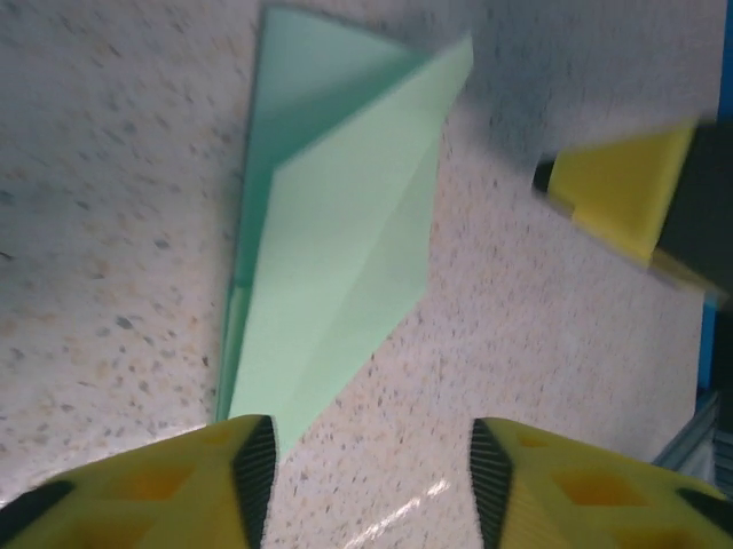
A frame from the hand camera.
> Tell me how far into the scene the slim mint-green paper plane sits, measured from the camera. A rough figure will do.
The image puts the slim mint-green paper plane at a depth of 18cm.
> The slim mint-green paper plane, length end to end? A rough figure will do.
The longest visible dimension of the slim mint-green paper plane is 16cm.
